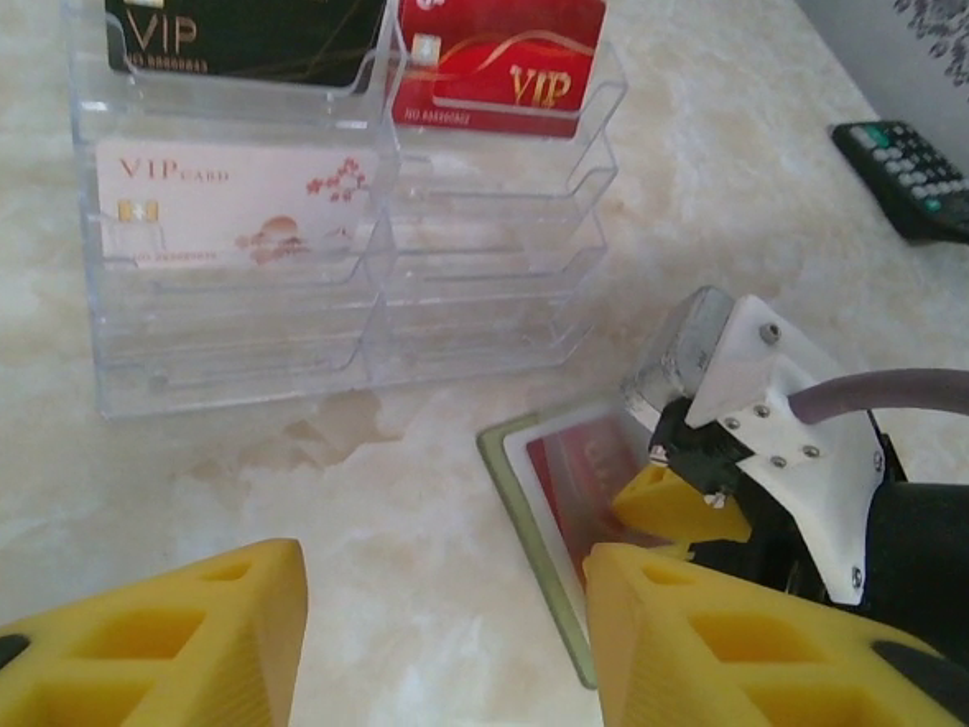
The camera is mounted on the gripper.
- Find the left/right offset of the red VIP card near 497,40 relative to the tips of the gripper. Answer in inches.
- Right 0.7in.
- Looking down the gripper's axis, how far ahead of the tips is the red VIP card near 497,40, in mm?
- 192mm.
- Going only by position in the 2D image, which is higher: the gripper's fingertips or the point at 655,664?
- The gripper's fingertips.
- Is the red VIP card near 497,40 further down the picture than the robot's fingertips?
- No.
